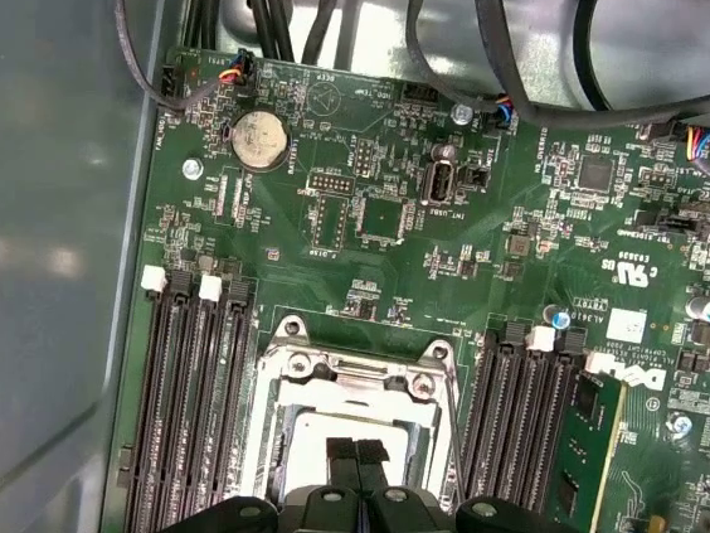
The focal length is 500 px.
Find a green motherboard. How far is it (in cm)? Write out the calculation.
Position in the image: (394, 218)
Edges: (134, 301), (689, 301)
Apparent size = 689 − 134 = 555 px
Physical size ≈ 20.7 cm
Distance = focal length × physical size / apparent size = 500 × 20.7 / 555 = 18.6 cm
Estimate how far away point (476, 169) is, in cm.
17.4
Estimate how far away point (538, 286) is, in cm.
18.4
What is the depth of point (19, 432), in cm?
13.4
